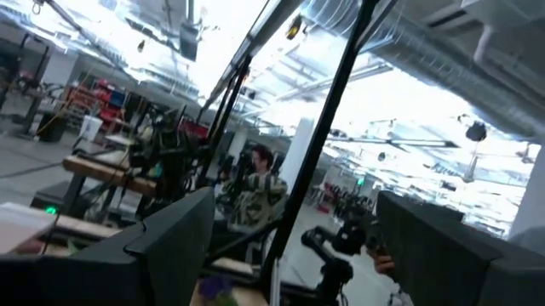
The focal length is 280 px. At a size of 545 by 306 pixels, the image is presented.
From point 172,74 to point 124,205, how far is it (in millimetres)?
3312

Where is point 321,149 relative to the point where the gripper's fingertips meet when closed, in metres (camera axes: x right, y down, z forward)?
(0.135, -0.038, 0.744)

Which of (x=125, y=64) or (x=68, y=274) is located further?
(x=125, y=64)

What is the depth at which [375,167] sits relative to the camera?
16.144ft

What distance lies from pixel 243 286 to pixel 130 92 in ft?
16.835

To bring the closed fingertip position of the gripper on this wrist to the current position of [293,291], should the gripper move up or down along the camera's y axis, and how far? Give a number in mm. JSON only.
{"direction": "down", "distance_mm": 435}

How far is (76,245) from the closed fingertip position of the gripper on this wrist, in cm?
83.6

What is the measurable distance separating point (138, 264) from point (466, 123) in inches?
192.88

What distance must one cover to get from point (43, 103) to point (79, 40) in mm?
1269

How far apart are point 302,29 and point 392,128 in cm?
232.5

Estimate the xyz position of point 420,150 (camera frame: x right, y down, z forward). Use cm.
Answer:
(252.7, -7.6, 475.1)

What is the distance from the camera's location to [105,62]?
494.5 cm

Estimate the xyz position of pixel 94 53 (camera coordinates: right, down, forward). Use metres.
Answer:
(-3.235, -1.837, 4.895)

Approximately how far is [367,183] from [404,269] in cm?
509.8

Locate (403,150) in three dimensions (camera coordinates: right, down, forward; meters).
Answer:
(2.263, -0.077, 4.823)

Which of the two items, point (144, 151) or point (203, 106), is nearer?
point (144, 151)

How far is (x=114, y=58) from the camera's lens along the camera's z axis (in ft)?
16.414

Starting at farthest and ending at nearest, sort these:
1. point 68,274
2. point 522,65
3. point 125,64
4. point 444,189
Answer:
1. point 125,64
2. point 444,189
3. point 522,65
4. point 68,274

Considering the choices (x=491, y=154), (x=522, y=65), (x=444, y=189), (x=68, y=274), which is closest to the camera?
(x=68, y=274)

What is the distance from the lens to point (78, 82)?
4.844 meters

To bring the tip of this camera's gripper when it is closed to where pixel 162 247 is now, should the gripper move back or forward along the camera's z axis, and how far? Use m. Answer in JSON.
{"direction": "back", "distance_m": 0.038}

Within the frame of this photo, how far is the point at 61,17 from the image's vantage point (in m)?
4.653

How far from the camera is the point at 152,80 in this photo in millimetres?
5146

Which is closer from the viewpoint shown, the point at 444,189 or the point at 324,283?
the point at 324,283

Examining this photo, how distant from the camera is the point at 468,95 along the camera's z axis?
3012 millimetres

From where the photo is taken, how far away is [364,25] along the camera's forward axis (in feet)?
2.878

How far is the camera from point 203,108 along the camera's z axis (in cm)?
526.6
